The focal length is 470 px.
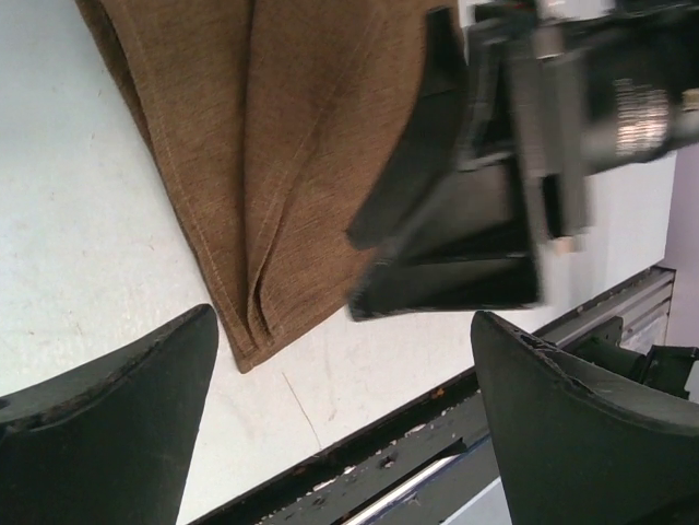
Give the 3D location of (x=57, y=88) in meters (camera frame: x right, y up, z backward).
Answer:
(-0.129, 0.077, -0.204)

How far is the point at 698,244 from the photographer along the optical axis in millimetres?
742

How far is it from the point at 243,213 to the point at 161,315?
7.1cm

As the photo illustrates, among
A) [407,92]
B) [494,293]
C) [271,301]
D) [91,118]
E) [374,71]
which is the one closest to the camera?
[494,293]

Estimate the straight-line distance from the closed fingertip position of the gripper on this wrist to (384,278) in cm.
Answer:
4.7

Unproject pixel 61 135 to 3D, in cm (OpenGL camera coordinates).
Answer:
(-12.9, 5.7, -20.8)

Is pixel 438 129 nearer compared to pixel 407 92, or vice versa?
pixel 438 129

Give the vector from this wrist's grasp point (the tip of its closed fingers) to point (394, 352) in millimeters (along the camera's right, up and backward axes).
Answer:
(39, -53, -226)

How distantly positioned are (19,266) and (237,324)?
0.111 metres

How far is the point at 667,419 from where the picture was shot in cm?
6.5

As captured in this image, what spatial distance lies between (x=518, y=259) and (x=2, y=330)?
22.3cm

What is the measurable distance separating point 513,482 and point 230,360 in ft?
0.671

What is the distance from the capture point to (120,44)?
0.702 ft

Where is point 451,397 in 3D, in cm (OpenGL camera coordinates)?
(9.5, -12.6, -43.8)

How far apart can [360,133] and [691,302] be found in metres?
0.737

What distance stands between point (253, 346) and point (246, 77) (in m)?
0.154

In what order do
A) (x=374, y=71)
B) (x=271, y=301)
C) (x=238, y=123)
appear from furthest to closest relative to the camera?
1. (x=374, y=71)
2. (x=271, y=301)
3. (x=238, y=123)

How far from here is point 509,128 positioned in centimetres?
15.0

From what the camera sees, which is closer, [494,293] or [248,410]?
[494,293]

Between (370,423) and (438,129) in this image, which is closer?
(438,129)

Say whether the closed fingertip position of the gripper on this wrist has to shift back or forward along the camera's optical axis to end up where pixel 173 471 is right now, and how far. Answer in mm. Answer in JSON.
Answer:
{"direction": "back", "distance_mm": 37}

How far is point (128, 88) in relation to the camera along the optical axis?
0.719 ft

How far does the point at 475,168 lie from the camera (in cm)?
16.3

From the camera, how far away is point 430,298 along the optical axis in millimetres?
192

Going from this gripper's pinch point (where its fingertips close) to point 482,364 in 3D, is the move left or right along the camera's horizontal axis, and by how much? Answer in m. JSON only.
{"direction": "right", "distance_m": 0.041}

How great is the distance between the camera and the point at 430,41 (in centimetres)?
21.1

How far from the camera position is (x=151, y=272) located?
0.244 metres
